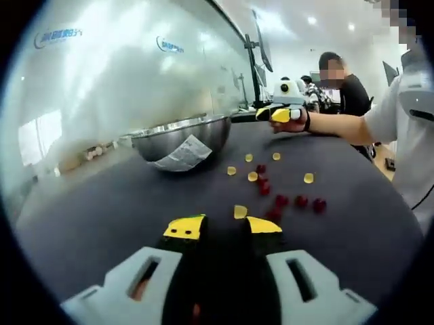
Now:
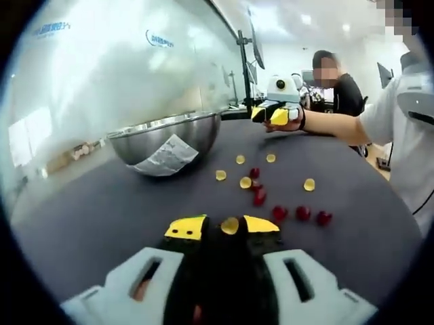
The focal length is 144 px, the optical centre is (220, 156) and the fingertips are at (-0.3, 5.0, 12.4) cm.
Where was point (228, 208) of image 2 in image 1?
[236, 197]
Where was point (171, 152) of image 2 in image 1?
[189, 149]
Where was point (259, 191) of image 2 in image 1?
[264, 184]
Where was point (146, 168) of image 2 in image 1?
[166, 164]
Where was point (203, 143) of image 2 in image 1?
[216, 143]
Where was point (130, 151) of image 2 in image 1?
[152, 149]
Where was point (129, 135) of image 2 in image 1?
[149, 136]
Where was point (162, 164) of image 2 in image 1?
[181, 160]
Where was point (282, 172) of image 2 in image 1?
[287, 168]
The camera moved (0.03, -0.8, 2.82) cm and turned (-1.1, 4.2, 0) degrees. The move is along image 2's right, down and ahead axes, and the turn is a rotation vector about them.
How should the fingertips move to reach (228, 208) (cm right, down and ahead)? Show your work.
Same point in image 1: (236, 197)
Lens distortion: small
Without the rotation = (236, 197) rotated by (1.1, -4.2, 0) degrees = (225, 194)
Shift in y = 194 - 208 = -14 px
Pixels from centre = 194 - 156 = 38 px
Depth = (focal length * move down - pixels from centre * move ahead) / shift = (144 * (-0.8) - 38 * 2.82) / (-14) = (-115.2 - 107.16) / (-14) = -222.36 / (-14) = 15.9 cm
Right of the camera ~ 0.9 cm
Down from the camera ~ 6.0 cm
Offset = (right, down, depth) - fingertips = (0.9, 6.0, 15.9) - (-0.3, 5.0, 12.4) = (1.2, 1.0, 3.5) cm
Between the fingers? no
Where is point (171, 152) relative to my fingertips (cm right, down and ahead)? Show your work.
Same point in image 1: (189, 149)
Lens distortion: small
Without the rotation = (189, 149) rotated by (1.1, -4.2, 0) degrees = (178, 146)
Shift in x = 178 - 171 = 7 px, too small to triangulate
Depth ~ 16.6 cm
Right of the camera ~ -6.0 cm
Down from the camera ~ -0.6 cm
Offset = (right, down, depth) - fingertips = (-6.0, -0.6, 16.6) - (-0.3, 5.0, 12.4) = (-5.7, -5.6, 4.2) cm
Between the fingers? no
